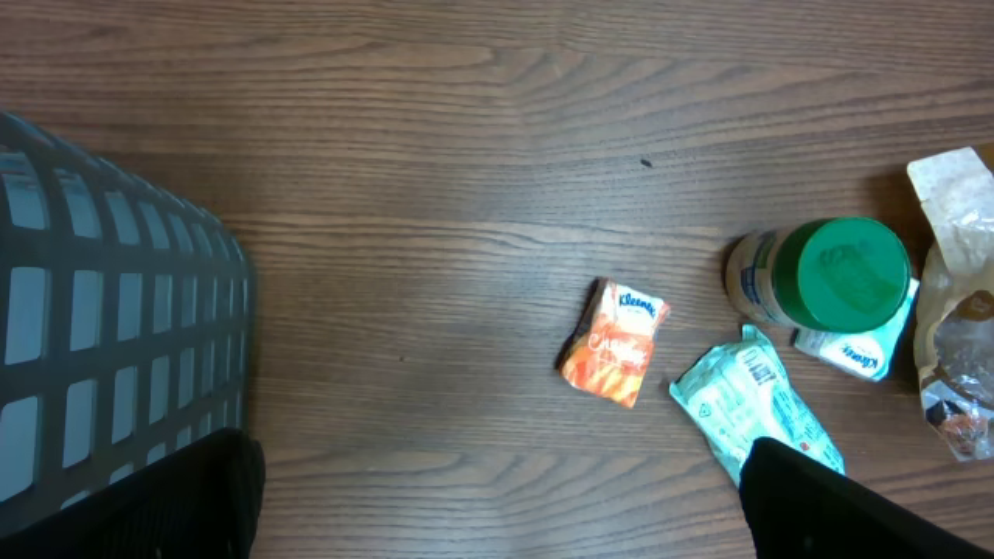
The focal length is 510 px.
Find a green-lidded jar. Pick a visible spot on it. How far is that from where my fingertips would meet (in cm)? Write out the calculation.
Where the fingertips would meet: pixel (493, 459), depth ~ 9.5 cm
Green-lidded jar: pixel (819, 274), depth ~ 27.7 cm
Ahead = object depth - fingertip depth = 27.7 - 9.5 = 18.2 cm
Right of the fingertips ~ 17.8 cm
Down from the fingertips ~ -3.8 cm
Straight-line distance = sqrt(ahead**2 + right**2 + down**2) = sqrt(18.2**2 + 17.8**2 + (-3.8)**2) = 25.7 cm
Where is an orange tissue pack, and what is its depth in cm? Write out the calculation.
Pixel: (609, 354)
Edge pixels: (594, 393), (633, 290)
Apparent size = sqrt((633 - 594)**2 + (393 - 290)**2) = 110 px
Physical size ~ 7.2 cm
Distance from the camera = focal length * physical size / apparent size = 510 * 7.2 / 110 = 33.4 cm
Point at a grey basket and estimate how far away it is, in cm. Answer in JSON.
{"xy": [129, 272], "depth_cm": 19.3}
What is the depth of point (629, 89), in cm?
35.7
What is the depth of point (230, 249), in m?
0.305
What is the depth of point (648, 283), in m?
0.359
